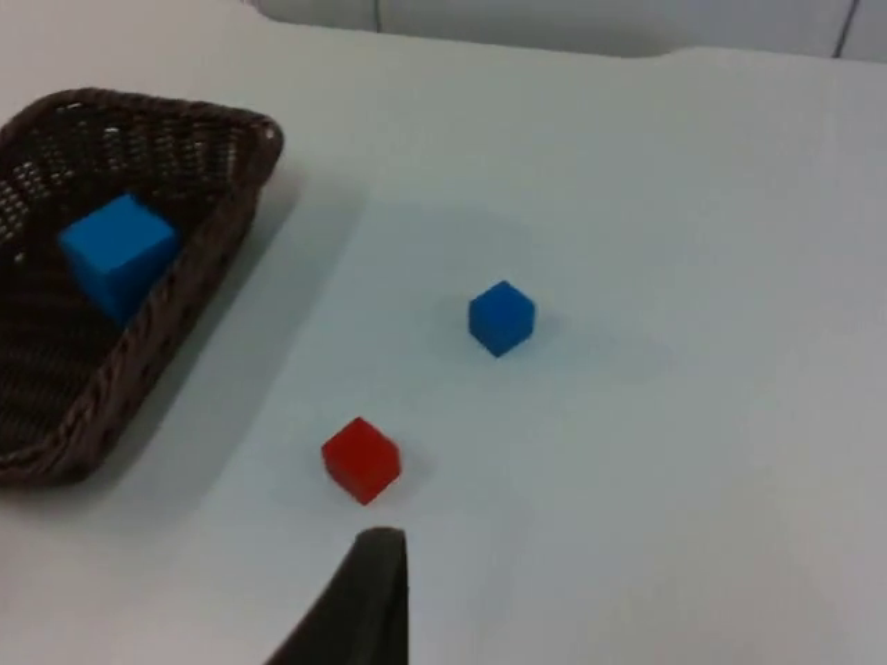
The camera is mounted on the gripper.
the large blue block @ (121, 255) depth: 491 mm
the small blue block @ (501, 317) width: 42 mm
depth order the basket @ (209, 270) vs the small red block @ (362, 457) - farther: the basket
